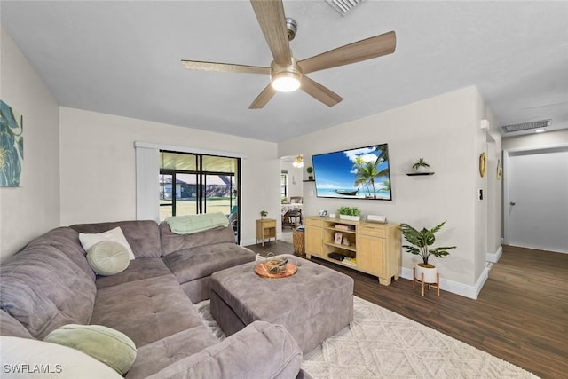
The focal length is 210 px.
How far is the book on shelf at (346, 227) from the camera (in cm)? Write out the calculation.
Endpoints: (334, 226), (354, 228)
Physical size ≈ 32.8 cm
Size in pixels = √((354 - 334)² + (228 - 226)²) = 20 px
Distance from the camera = focal length · physical size / size in pixels = 210 · 32.8 / 20 = 344.4 cm
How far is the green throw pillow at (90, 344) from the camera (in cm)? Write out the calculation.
Endpoints: (56, 328), (134, 363)
Physical size ≈ 35.0 cm
Size in pixels = √((134 - 56)² + (363 - 328)²) = 85 px
Distance from the camera = focal length · physical size / size in pixels = 210 · 35.0 / 85 = 86.5 cm
